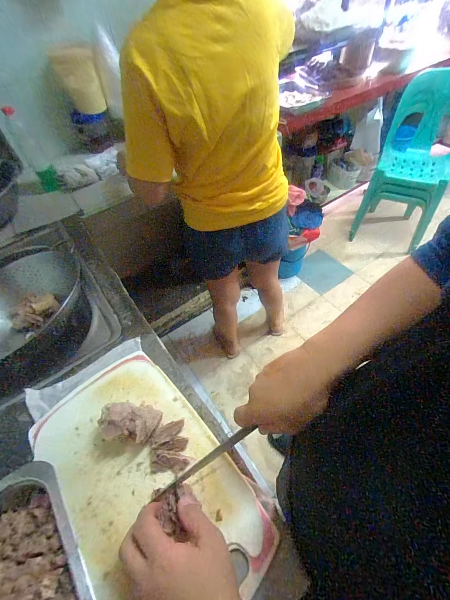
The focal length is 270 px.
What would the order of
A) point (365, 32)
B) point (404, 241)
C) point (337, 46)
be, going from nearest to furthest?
point (337, 46) → point (365, 32) → point (404, 241)

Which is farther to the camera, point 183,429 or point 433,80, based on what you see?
point 433,80

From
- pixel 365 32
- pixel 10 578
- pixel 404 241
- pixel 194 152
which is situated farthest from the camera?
pixel 404 241

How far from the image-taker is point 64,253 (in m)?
0.75

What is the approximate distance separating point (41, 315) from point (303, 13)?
1578 millimetres

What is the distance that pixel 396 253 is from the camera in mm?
1849

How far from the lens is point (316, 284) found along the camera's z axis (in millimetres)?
1738

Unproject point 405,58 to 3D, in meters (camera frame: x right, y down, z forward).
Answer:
(1.119, -1.501, 1.716)

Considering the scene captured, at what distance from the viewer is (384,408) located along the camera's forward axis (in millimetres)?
395

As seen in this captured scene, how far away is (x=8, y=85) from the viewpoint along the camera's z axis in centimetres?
82.6

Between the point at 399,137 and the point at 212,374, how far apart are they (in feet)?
6.54

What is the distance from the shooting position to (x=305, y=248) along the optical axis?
5.392 feet

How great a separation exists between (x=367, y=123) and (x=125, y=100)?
1818 mm

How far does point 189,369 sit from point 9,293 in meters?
0.91

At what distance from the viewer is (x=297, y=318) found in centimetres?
160.7

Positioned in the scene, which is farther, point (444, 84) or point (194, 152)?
point (444, 84)

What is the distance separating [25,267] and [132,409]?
0.54 m

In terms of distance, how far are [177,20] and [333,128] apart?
1934 mm

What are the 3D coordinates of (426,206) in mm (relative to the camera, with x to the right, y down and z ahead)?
(1216, -562, 1661)

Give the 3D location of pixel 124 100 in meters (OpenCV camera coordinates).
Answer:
(-0.213, -0.423, 0.587)

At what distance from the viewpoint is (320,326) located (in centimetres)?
165.1

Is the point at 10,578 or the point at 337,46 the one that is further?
the point at 337,46

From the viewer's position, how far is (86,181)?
3.096 feet
